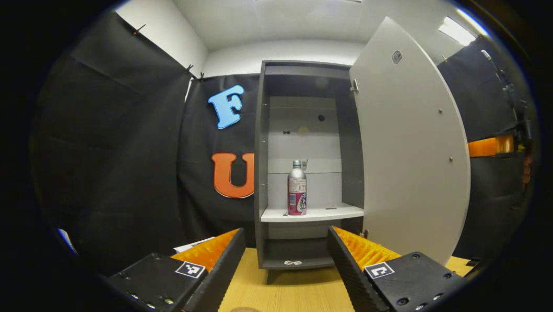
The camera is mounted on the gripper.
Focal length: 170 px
Query: Please compare the point at (190, 51) and the point at (314, 225) and say which is nearer to the camera. Reply in plain English.
Result: Between the point at (190, 51) and the point at (314, 225), the lens is nearest to the point at (314, 225).
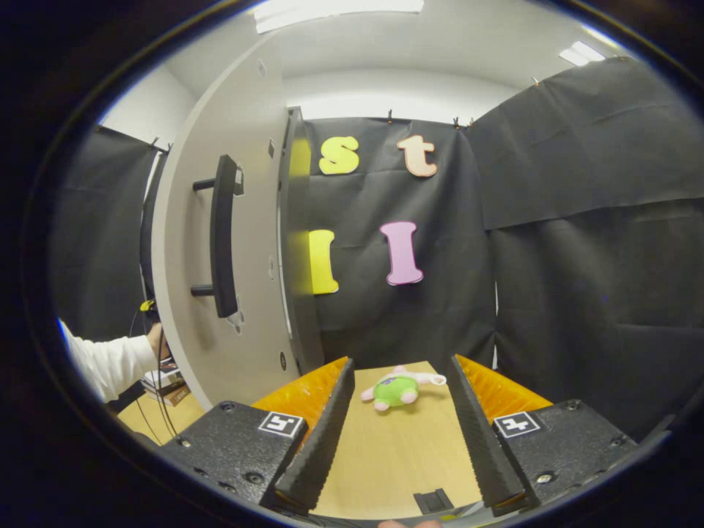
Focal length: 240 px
Query: Please compare the point at (262, 323) and the point at (401, 206) and say which is nearer to the camera. Reply in plain English.
Result: Between the point at (262, 323) and the point at (401, 206), the lens is nearest to the point at (262, 323).
